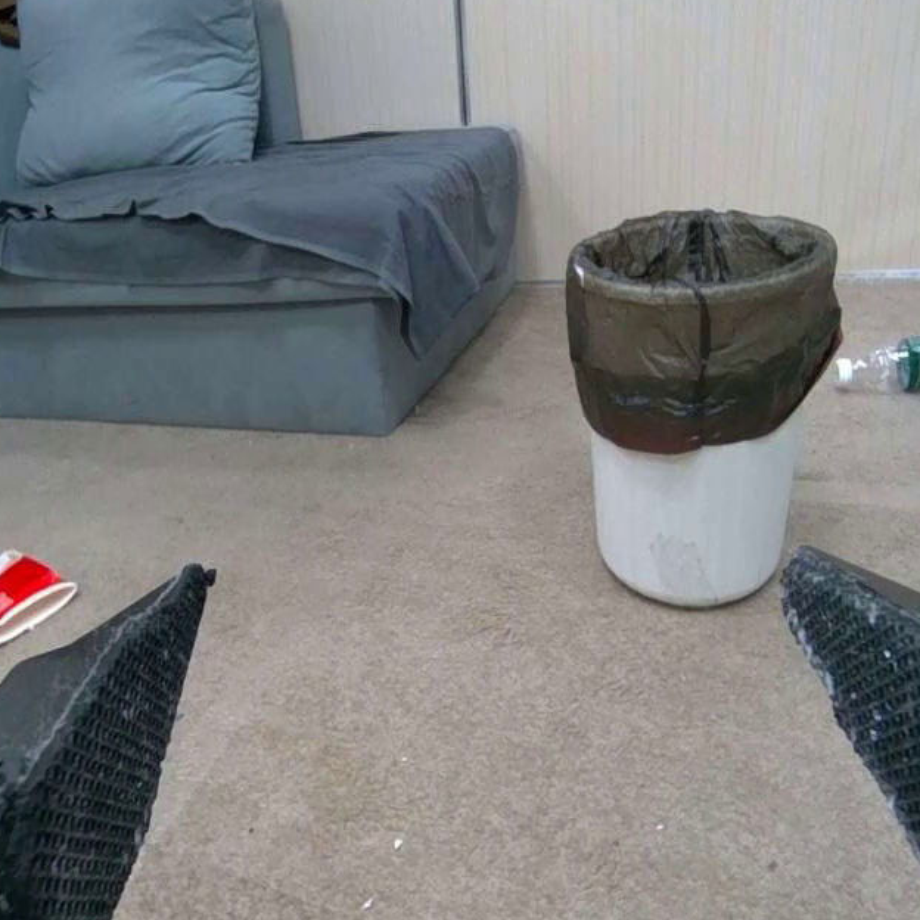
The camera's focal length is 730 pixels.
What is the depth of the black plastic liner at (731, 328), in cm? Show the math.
Physical size ≈ 25.3 cm
Opposite edges: (569, 340), (839, 321)
Size in the image = √((839 − 569)² + (340 − 321)²) = 271 px
Distance = focal length × physical size ÷ size in the image = 730 × 25.3 ÷ 271 = 68.2 cm
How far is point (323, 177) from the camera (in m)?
1.19
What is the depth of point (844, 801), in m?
0.53
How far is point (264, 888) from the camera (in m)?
0.54
